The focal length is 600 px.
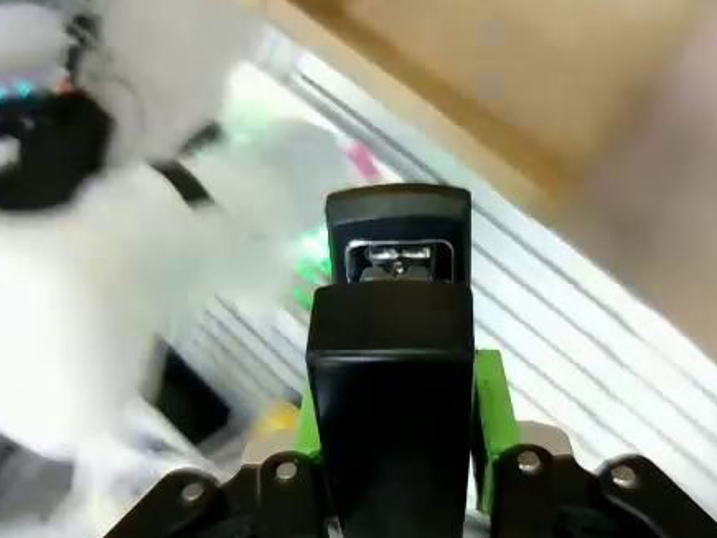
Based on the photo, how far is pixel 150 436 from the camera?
2.345ft

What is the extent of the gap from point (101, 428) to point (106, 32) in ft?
5.651

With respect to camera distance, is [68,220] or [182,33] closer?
[68,220]

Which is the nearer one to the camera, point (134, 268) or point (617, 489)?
point (617, 489)

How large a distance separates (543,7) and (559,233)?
0.130 m

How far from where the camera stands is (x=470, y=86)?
33.5 cm

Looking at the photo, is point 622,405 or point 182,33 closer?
point 622,405

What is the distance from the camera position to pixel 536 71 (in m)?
0.313

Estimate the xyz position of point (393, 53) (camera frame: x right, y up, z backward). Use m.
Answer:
(0.020, 0.126, -0.337)

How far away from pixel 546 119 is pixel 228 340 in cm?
52.6

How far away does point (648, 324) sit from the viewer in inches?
18.09

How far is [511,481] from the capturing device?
0.331 feet

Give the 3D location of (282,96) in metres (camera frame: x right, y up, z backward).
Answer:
(-0.074, 0.167, -0.566)

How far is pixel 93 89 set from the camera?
179.0 cm

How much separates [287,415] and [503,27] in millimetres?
493

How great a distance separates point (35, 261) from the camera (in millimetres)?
289

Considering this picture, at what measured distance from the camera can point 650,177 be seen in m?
0.299

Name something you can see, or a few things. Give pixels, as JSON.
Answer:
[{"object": "black stapler", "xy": [396, 283]}]
